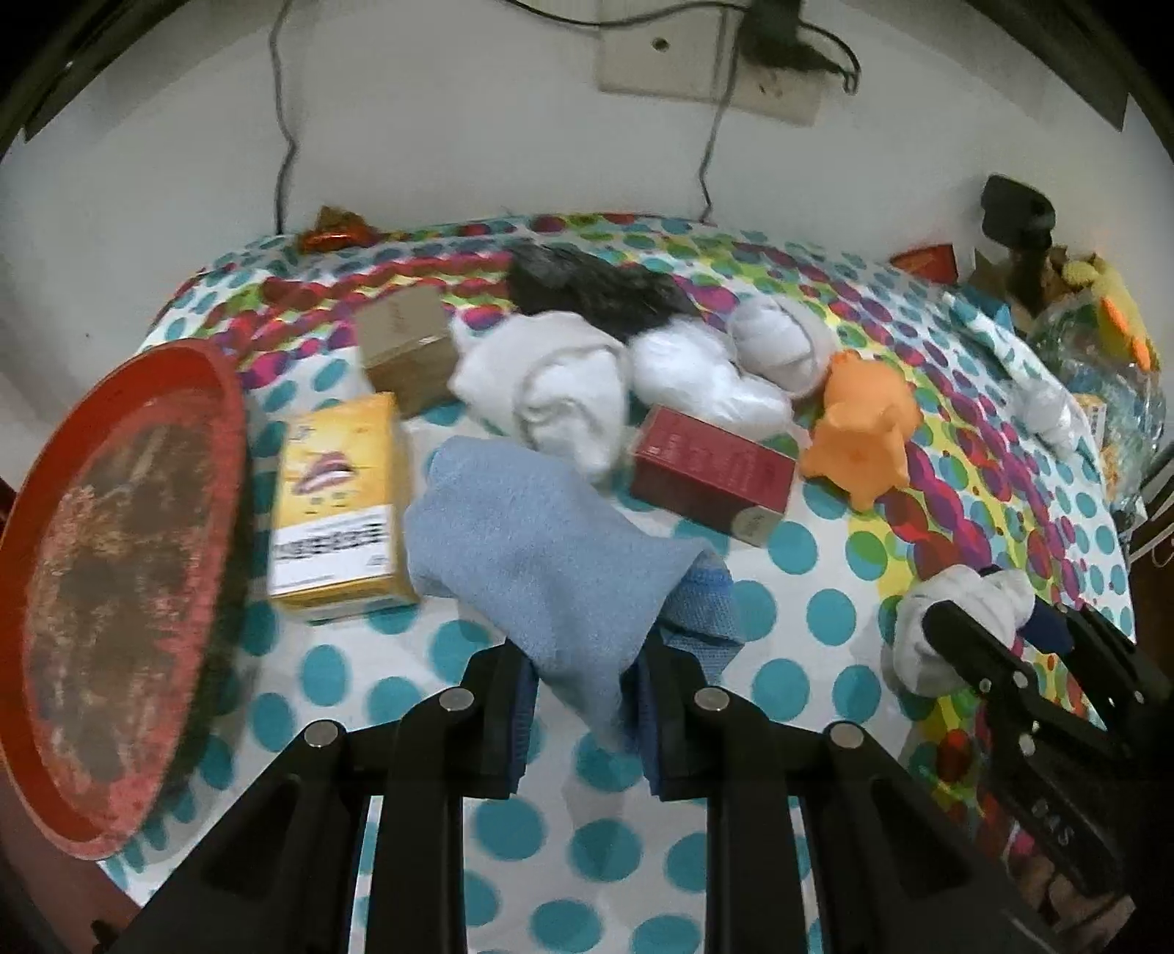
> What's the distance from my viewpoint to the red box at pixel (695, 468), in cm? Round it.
~16 cm
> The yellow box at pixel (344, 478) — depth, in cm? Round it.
~15 cm
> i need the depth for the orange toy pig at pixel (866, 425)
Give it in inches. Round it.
~6 in
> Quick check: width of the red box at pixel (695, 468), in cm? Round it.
~4 cm
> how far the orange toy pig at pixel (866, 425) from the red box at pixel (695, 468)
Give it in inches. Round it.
~3 in
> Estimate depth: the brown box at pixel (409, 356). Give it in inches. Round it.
~7 in
